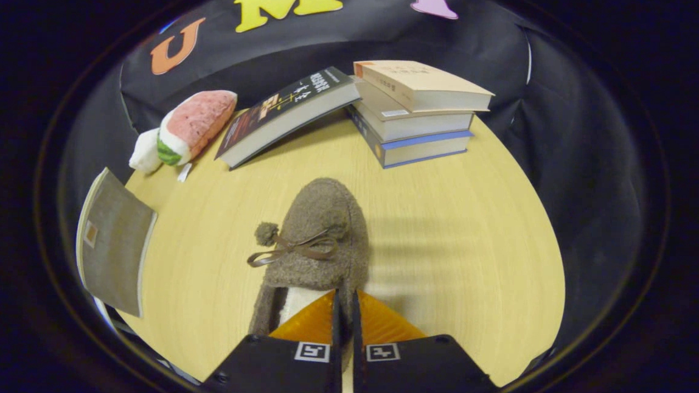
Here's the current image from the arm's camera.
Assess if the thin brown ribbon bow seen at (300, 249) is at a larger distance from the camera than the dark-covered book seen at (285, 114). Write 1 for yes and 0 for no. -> 0
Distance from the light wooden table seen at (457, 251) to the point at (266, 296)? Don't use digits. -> nineteen centimetres
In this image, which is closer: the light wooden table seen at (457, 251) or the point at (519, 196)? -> the light wooden table seen at (457, 251)
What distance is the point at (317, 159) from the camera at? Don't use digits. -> twenty-nine centimetres
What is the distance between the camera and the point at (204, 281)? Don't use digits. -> seventeen centimetres
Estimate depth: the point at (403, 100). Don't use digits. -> twenty-one centimetres
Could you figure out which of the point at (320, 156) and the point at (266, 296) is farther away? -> the point at (320, 156)
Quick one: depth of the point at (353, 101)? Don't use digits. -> twenty-six centimetres
